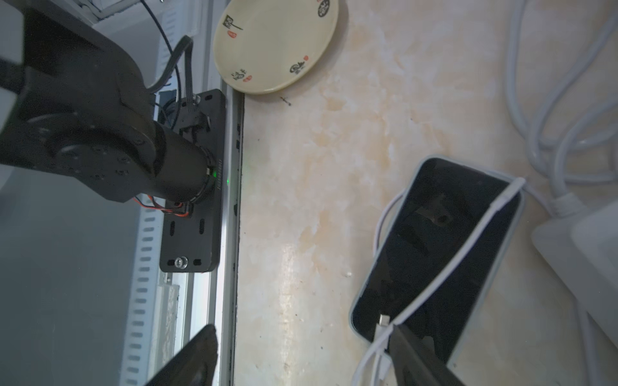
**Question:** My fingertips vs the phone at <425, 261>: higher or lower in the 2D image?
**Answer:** In the 2D image, the fingertips appear lower than the phone at <425, 261>.

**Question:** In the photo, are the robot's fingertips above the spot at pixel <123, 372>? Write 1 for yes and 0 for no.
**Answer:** 1.

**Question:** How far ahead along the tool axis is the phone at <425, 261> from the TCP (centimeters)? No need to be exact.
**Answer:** About 7 cm along the axis.

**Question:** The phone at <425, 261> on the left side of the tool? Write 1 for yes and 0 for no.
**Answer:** 0

